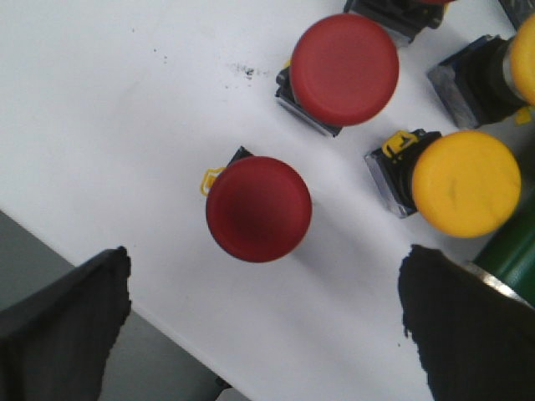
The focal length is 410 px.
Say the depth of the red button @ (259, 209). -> 0.147 metres
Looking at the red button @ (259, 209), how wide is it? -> 0.038 metres
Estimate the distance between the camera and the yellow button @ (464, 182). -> 0.147 metres
